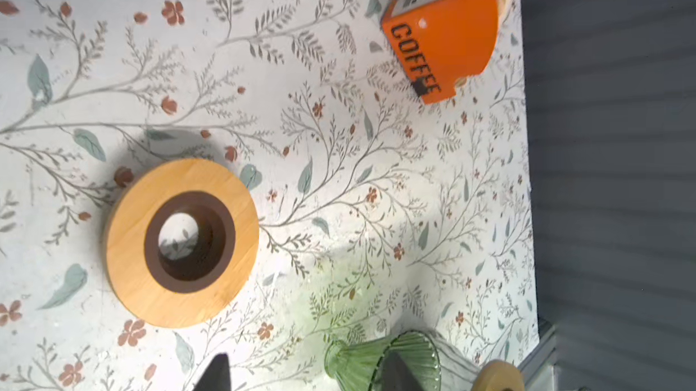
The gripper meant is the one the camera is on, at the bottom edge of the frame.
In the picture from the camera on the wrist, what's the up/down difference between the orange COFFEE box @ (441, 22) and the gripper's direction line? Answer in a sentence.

The TCP, moving up or down in the tool frame to center on the orange COFFEE box, needs to go 3.5 cm up.

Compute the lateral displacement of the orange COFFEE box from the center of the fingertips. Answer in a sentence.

The off-center distance of the orange COFFEE box from the gripper centerline is 13.6 cm to the right.

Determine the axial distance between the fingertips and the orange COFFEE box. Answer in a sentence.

Along the tool axis, the orange COFFEE box sits beyond the tool tip by 31.6 cm.

